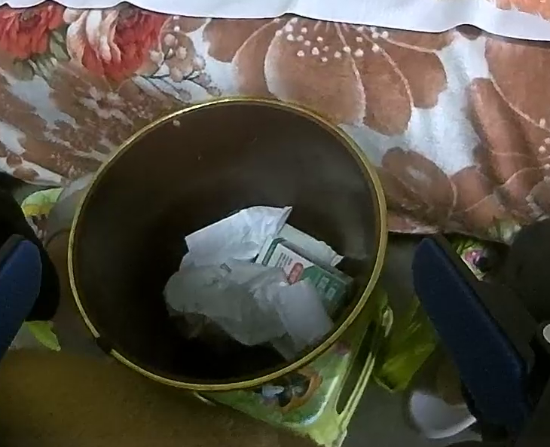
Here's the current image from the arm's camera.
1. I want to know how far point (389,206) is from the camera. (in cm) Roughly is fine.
I'd say 45 cm.
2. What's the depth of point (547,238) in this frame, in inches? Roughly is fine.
It's roughly 13 in from the lens.
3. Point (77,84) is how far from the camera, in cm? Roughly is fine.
46 cm.
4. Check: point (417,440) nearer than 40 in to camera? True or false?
True
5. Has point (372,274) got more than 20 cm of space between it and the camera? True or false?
True
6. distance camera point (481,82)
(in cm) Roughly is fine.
Looks like 31 cm.
